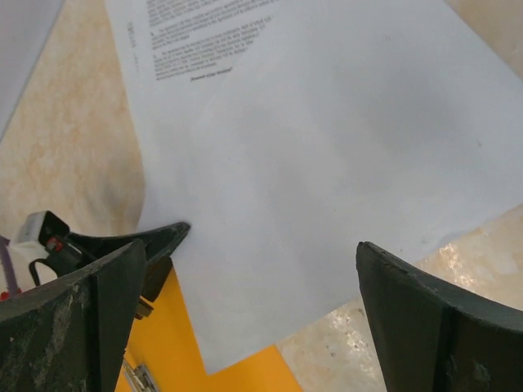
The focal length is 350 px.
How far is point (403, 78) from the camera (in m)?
0.236
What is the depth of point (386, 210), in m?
0.256
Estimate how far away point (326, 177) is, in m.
0.278
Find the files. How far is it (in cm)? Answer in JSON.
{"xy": [337, 155], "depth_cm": 27.0}
